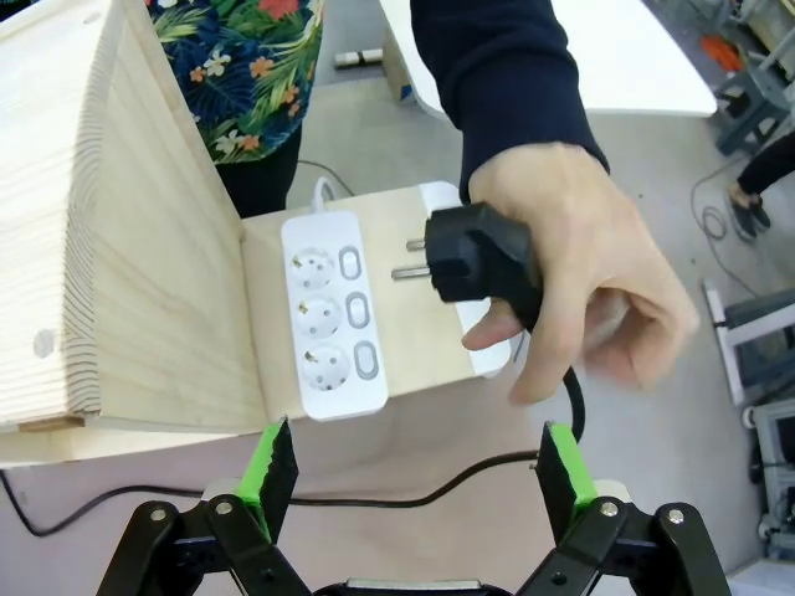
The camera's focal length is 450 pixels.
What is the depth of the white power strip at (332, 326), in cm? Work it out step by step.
Real span ~ 17.4 cm
Opposite edges: (315, 214), (347, 416)
Span in the image = sqrt((347 - 315)**2 + (416 - 214)**2) = 205 px
Depth = focal length * real span / span in the image = 450 * 17.4 / 205 = 38.2 cm
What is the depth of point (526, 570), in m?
0.398
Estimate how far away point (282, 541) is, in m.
0.388
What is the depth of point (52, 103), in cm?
11.9
